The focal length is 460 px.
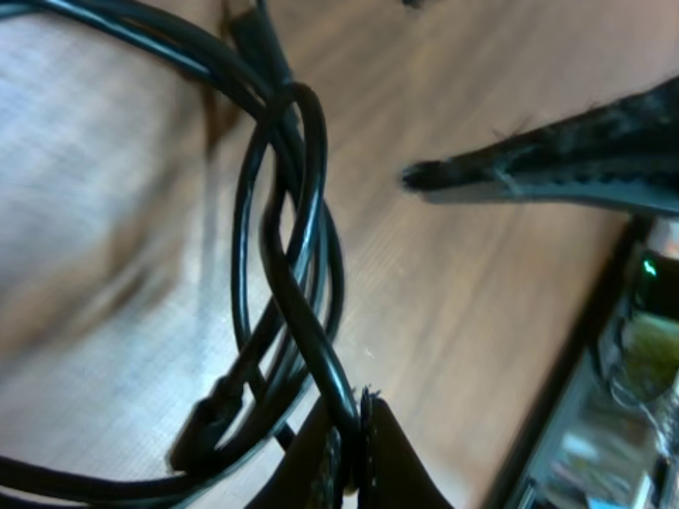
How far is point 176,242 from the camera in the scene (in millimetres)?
142

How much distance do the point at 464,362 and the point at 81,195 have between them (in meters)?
0.24

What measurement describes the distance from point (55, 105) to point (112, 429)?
9.4 centimetres

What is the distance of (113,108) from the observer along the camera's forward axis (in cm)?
12.2

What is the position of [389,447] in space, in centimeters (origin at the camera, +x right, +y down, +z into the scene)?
(0.8, 2.9, 6.9)

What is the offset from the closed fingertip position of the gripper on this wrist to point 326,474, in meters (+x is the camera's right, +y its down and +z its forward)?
(-0.005, -0.004, -0.033)

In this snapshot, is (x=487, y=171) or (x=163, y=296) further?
(x=163, y=296)

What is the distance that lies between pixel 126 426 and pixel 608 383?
44.8cm

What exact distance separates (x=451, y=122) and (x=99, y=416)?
190mm

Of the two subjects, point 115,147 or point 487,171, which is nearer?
point 487,171

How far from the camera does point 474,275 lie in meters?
0.27

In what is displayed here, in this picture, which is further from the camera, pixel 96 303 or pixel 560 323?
pixel 560 323

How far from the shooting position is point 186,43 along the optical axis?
0.412 ft

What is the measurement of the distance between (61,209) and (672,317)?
479 millimetres

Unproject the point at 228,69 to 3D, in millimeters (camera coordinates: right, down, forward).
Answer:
(-32, -53, 133)

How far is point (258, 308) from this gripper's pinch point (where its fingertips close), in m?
0.08

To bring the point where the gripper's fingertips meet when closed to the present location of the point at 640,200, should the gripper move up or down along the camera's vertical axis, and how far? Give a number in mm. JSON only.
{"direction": "up", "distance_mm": 46}

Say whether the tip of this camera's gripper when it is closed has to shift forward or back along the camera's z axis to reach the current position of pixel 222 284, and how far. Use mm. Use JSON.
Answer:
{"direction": "forward", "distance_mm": 61}

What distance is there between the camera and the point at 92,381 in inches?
5.30

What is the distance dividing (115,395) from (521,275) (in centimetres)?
26.6

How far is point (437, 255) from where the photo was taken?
241 millimetres

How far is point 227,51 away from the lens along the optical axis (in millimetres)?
132

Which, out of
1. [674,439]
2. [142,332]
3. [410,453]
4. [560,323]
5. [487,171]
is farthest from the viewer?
[674,439]

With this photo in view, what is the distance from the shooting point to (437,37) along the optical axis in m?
0.20

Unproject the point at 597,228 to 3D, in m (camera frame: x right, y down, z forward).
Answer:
(0.236, -0.024, 0.408)

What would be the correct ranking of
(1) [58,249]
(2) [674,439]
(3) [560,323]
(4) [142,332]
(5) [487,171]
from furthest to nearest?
(2) [674,439] > (3) [560,323] > (4) [142,332] > (1) [58,249] > (5) [487,171]

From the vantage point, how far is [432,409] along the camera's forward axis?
0.902ft
